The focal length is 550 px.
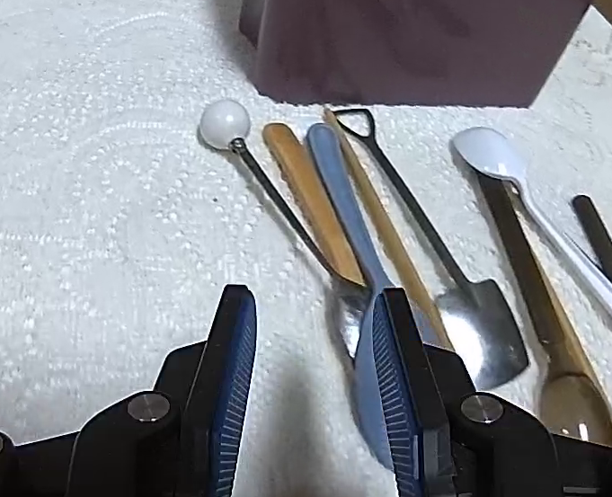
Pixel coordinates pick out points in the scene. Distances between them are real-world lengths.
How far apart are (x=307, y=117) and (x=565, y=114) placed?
0.180 m

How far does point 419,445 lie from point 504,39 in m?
0.261

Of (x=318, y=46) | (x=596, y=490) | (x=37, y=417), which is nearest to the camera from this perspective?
(x=596, y=490)

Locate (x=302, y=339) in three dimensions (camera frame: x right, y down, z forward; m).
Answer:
(-0.001, 0.033, 0.200)

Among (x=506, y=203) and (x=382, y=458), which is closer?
(x=382, y=458)

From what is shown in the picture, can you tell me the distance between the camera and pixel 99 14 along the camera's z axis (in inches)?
11.47

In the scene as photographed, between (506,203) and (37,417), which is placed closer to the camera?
(37,417)

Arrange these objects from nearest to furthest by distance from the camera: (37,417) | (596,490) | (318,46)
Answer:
(596,490) < (37,417) < (318,46)

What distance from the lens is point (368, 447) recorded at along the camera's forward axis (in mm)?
180

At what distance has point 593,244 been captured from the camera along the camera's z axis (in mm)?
257

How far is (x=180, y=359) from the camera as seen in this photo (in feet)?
0.318

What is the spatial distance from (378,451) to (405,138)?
0.167m

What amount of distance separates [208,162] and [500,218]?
0.139m

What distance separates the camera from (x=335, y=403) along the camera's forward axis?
0.187m

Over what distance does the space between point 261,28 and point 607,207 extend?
0.210 meters

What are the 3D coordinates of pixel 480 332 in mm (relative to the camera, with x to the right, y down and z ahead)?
(68, 35, 209)

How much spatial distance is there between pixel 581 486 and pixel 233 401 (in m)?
0.058

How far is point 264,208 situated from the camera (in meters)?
0.235

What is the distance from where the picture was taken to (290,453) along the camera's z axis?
17.5cm

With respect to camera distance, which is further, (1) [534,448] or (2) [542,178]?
(2) [542,178]

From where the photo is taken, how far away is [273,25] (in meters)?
0.248

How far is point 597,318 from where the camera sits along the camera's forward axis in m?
0.228

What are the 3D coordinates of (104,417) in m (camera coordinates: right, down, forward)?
(-0.031, 0.027, 0.079)
